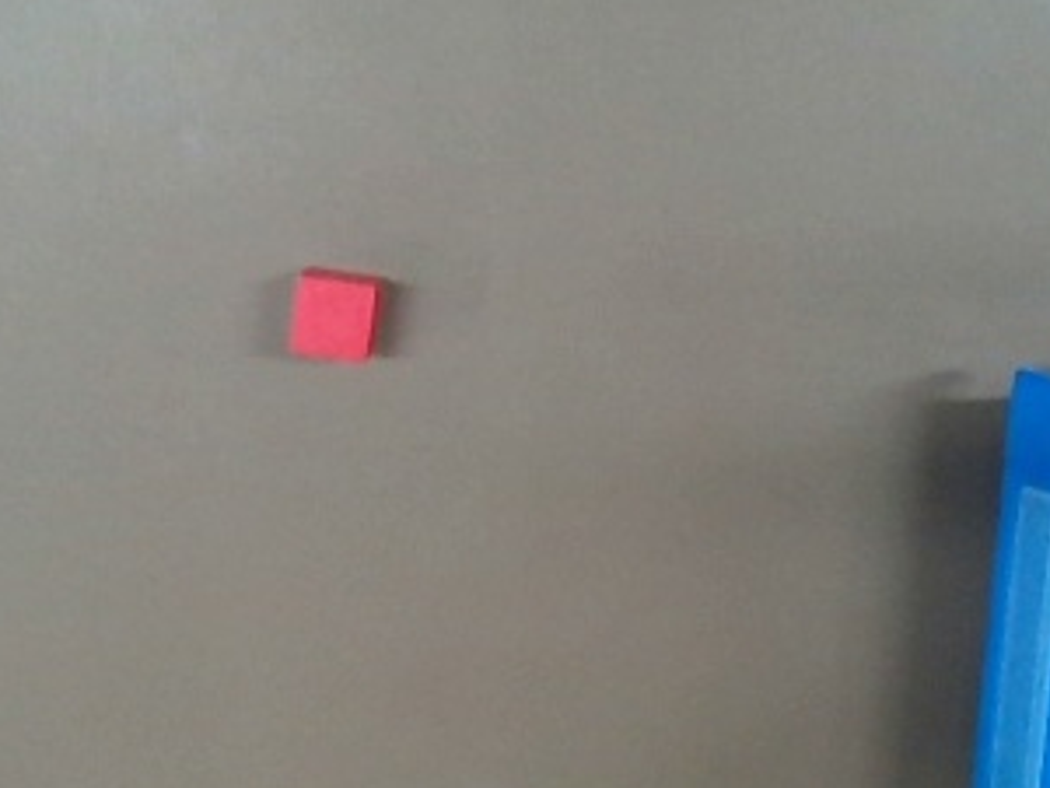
Operator: Considering only width, is the red cube near (334, 302) narrow enough to pass between fingers opened to 0.05 m?
Robot: yes
Operator: Identify the direction, left or right, in which the red cube near (334, 302) must move to be horizontally centred in the picture.
Robot: right
